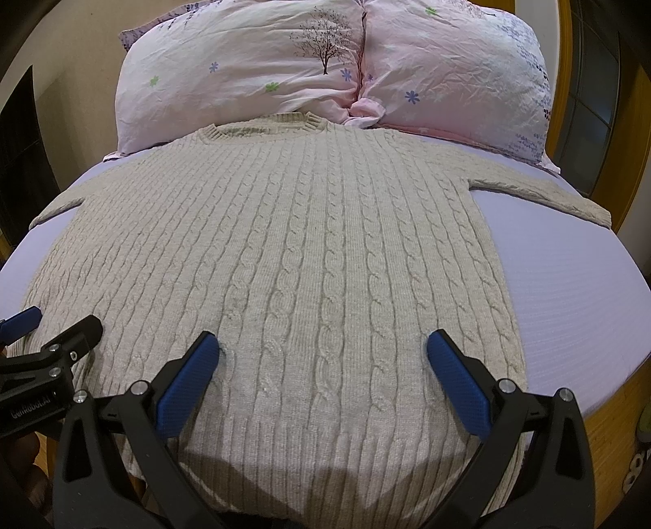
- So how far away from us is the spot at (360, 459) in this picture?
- ~7.8 centimeters
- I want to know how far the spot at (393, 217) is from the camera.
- ~19.0 centimeters
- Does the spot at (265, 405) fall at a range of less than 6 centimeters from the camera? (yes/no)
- No
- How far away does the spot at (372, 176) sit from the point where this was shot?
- ~24.1 centimeters
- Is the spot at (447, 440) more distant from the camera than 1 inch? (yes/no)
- Yes
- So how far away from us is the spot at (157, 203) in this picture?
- ~21.4 centimeters
